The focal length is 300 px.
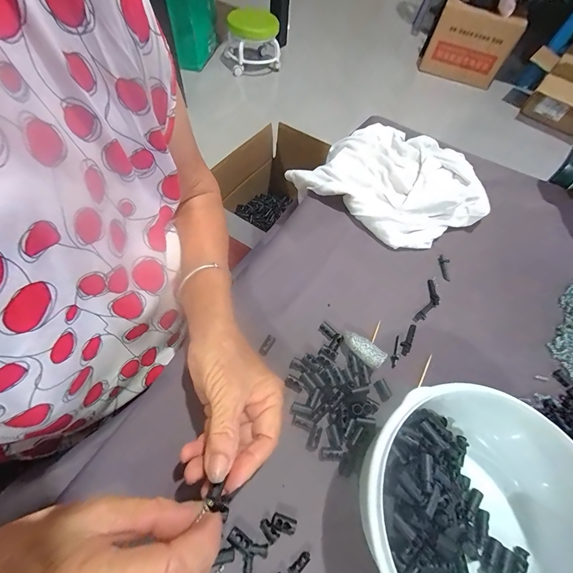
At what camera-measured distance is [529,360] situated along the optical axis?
0.32 metres

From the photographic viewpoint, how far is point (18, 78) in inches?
5.87

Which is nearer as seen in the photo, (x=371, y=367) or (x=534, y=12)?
(x=371, y=367)

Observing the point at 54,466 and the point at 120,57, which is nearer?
the point at 120,57

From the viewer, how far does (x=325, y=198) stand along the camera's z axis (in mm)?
424

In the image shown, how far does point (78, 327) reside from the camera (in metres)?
0.23

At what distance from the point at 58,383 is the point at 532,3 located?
2704 mm

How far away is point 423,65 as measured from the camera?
5.729ft

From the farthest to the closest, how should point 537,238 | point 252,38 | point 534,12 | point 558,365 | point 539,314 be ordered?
point 534,12
point 252,38
point 537,238
point 539,314
point 558,365

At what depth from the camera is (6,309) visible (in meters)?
0.17

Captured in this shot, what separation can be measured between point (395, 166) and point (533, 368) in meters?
0.29

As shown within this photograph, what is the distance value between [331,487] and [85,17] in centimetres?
36.5

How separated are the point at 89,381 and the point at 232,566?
0.19 m

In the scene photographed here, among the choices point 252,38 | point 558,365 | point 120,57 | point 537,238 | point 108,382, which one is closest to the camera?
point 120,57

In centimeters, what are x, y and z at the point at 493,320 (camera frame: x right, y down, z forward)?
(24.0, 4.0, 34.7)

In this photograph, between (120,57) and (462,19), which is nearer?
(120,57)

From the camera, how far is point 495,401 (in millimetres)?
230

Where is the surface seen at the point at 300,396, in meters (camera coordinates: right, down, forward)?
(0.014, 0.106, 0.288)

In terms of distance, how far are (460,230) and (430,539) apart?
1.146 feet

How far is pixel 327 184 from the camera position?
16.52 inches

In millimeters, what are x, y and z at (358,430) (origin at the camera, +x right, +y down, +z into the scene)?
(64, 128, 267)

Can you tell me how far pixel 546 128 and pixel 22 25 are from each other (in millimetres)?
1987

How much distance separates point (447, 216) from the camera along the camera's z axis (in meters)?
0.40
